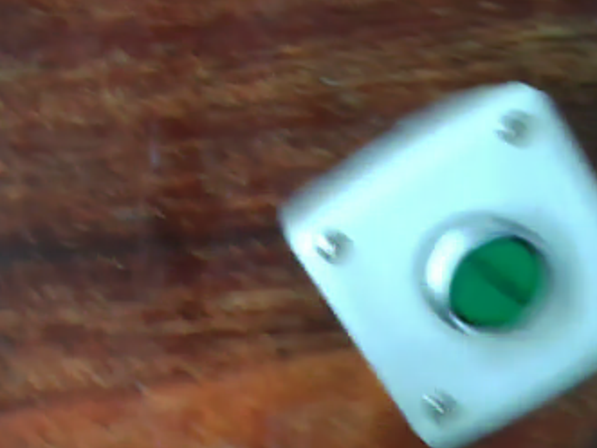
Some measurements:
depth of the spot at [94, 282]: 276 millimetres.
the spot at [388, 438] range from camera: 290 millimetres.
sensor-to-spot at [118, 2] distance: 264 millimetres.
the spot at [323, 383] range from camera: 286 millimetres.
